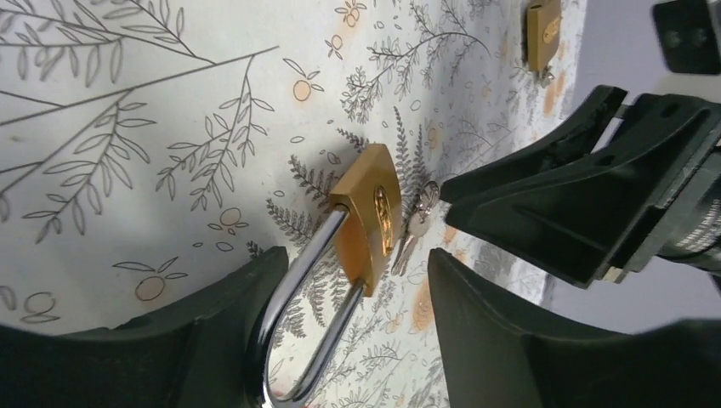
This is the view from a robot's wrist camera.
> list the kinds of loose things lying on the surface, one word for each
padlocks, keys
> What's the forward offset of the brass padlock at (371, 212) from the fingertips along the tool axis? Reply in plain English.
Looking down the gripper's axis, the fingertips are behind the brass padlock at (371, 212) by 1.8cm.
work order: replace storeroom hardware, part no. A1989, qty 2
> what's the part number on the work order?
part no. A1989
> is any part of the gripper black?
yes, the gripper parts at the edge of the photo are black.
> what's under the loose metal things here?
they're on a pale surface with a leafy plant pattern.
